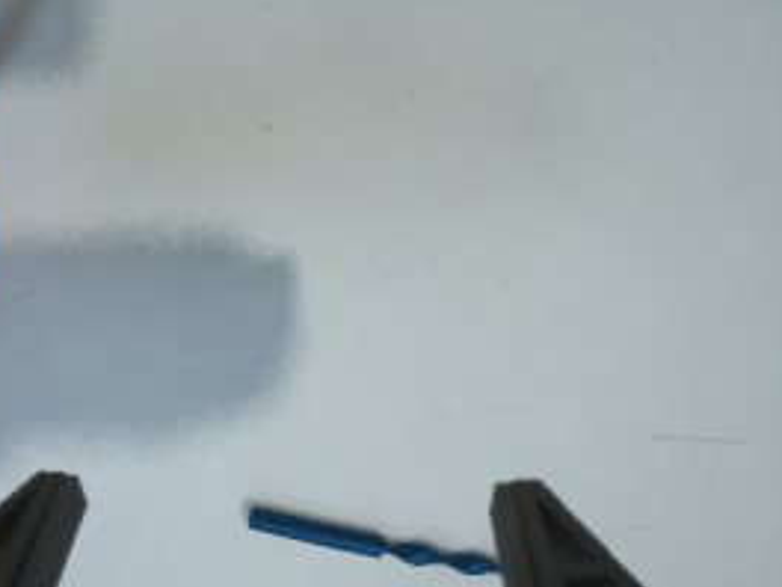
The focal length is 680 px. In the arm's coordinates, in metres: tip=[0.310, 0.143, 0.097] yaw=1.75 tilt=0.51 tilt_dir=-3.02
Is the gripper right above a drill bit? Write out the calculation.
Drill bit: pixel (362, 544)
Where the gripper would land: (305, 394)
Gap right in the image ≈ 0.016 m
Gap up in the image ≈ -0.041 m
Image right, in the arm's axes = (cos(yaw), sin(yaw)) = (cos(1.75), sin(1.75)) = (-0.178, 0.984)
Image up, in the arm's axes = (-sin(yaw), cos(yaw)) = (-0.984, -0.178)
Move = gap right * image right + gap up * image up = 0.016 * (-0.178, 0.984) + (-0.041) * (-0.984, -0.178) = (0.037, 0.023) m
New position = tip + move = (0.310, 0.143) + (0.037, 0.023) = (0.347, 0.166) m
Distance to move = sqrt(0.037^2 + 0.023^2) = 0.044 m
Lined up (within 0.02 m)? 0.044 >= 0.02, so no
